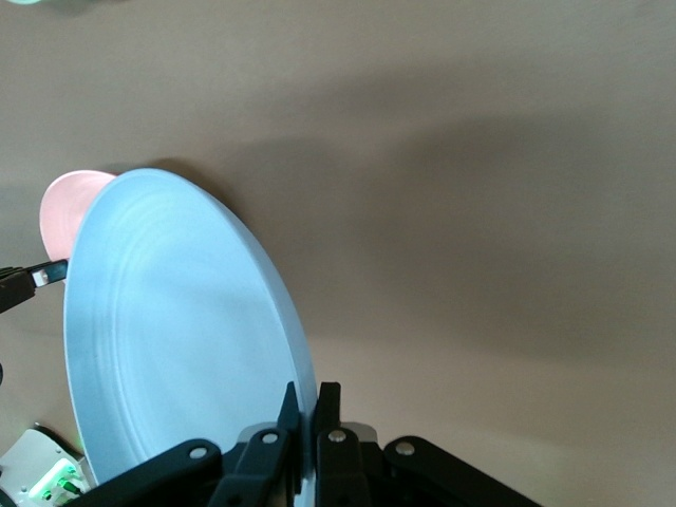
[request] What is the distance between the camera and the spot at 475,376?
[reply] It's 0.39 m away.
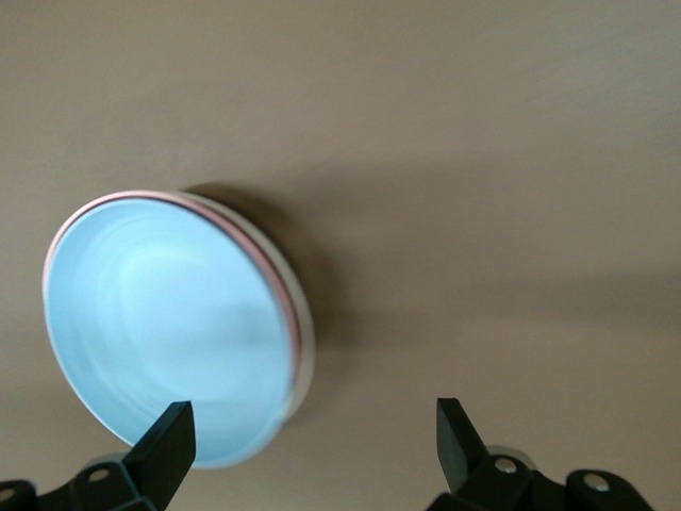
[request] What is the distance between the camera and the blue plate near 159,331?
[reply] It's 0.31 m away.
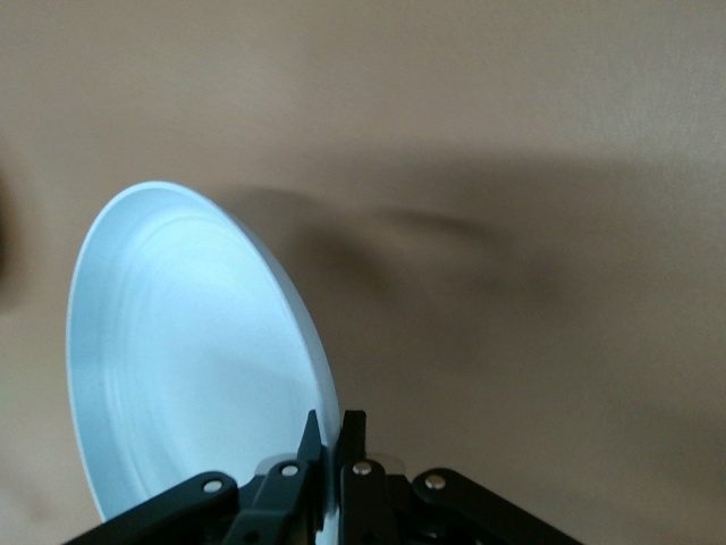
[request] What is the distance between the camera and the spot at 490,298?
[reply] It's 0.21 m away.
